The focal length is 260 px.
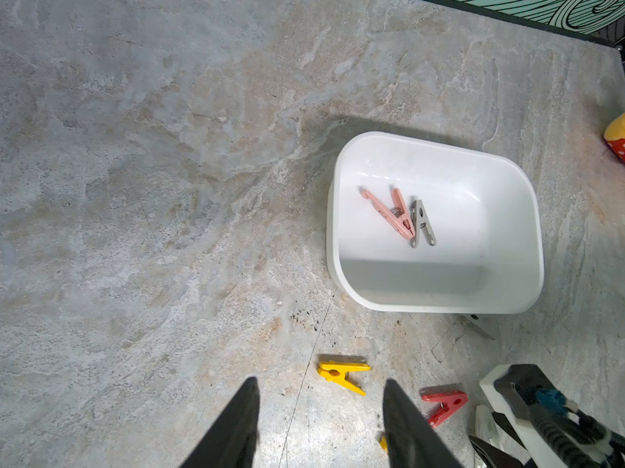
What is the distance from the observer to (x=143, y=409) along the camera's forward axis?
23.8cm

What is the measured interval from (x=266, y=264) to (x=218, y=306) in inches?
2.43

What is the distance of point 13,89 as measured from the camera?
10.28 inches

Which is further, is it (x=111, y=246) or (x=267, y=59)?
(x=267, y=59)

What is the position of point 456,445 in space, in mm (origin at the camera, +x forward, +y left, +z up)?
(293, -167, -230)

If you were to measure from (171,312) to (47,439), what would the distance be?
12.7cm

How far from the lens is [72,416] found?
0.23m

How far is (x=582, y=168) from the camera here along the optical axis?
0.42 meters

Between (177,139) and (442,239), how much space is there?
1.090 ft

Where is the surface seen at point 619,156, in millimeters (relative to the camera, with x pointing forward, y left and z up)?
(445, -540, 128)

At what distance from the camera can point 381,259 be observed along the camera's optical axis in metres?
0.31

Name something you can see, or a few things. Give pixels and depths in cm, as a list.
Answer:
- pink clothespin (388,213): 30.9 cm
- grey clothespin (423,222): 32.5 cm
- lone yellow clothespin (342,375): 26.9 cm

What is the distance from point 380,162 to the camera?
30.6 centimetres

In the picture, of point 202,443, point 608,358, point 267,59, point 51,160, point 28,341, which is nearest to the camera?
point 202,443

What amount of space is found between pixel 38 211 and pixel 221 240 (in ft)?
0.52

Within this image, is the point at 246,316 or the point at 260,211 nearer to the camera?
the point at 246,316

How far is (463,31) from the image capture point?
0.41m

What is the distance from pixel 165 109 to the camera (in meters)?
0.29
